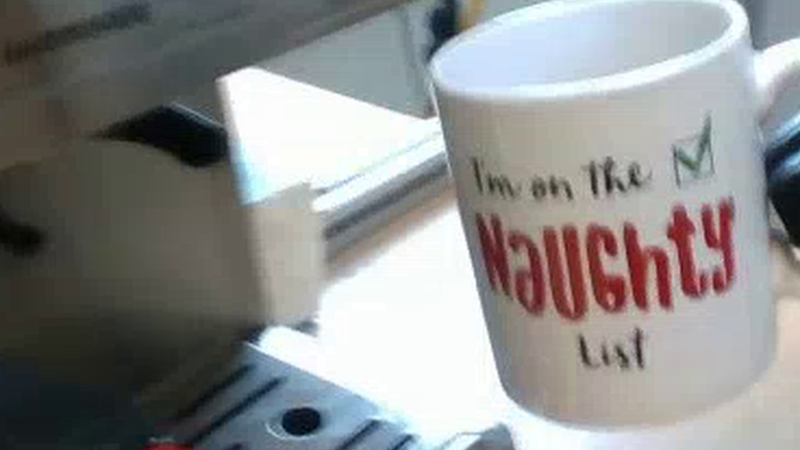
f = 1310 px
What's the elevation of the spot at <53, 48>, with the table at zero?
about 24.7 cm
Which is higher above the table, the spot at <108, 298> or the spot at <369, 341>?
the spot at <108, 298>
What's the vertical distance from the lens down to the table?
about 35.1 cm
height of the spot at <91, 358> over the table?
about 8.9 cm
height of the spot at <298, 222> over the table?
about 5.9 cm
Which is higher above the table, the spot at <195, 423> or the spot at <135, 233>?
the spot at <135, 233>
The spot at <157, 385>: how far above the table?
about 6.2 cm
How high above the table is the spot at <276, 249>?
about 5.1 cm
